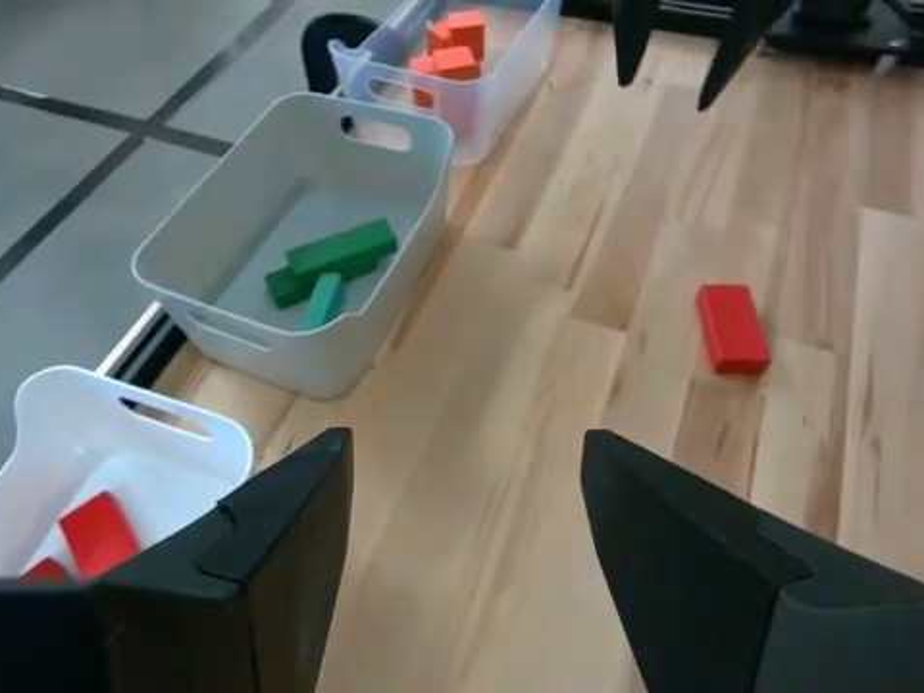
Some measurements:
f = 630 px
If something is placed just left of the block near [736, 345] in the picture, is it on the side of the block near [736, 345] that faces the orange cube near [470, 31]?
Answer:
yes
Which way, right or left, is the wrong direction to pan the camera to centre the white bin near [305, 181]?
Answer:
right
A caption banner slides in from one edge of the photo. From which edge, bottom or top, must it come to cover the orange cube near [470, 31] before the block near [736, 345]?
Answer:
top
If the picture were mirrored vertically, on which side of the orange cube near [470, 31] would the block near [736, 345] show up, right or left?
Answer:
right
